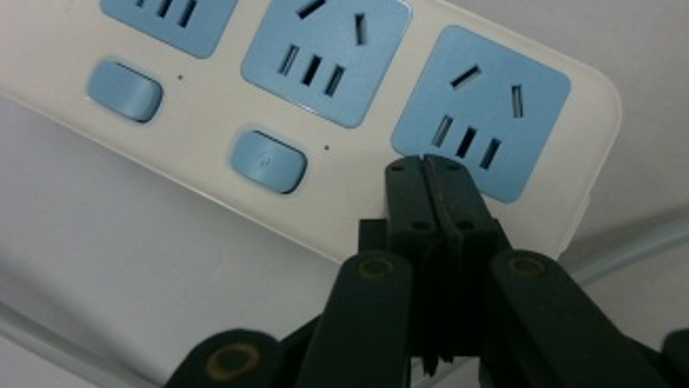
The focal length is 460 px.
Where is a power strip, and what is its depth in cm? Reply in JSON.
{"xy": [203, 163], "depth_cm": 11.5}
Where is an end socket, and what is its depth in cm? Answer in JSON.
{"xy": [481, 110], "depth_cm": 11.0}
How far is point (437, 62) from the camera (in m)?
0.111
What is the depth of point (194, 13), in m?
0.115
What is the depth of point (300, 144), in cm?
11.3
